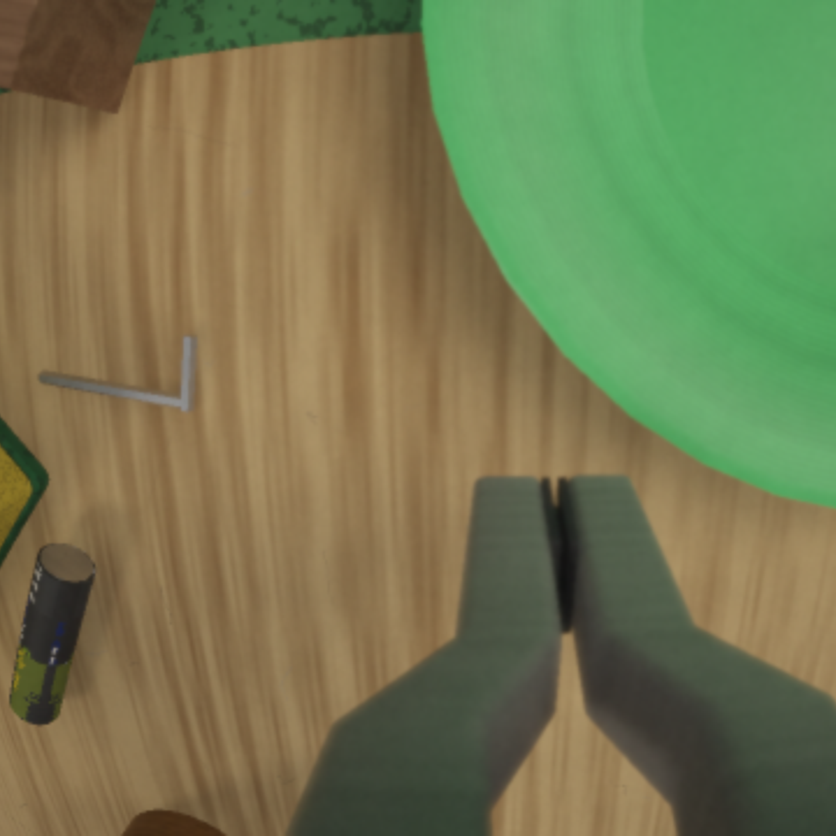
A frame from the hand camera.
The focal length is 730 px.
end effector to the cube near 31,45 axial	0.032 m.
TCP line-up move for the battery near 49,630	0.108 m left, 0.049 m down.
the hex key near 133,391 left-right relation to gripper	Left.
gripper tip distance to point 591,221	0.047 m.
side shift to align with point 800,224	0.047 m right.
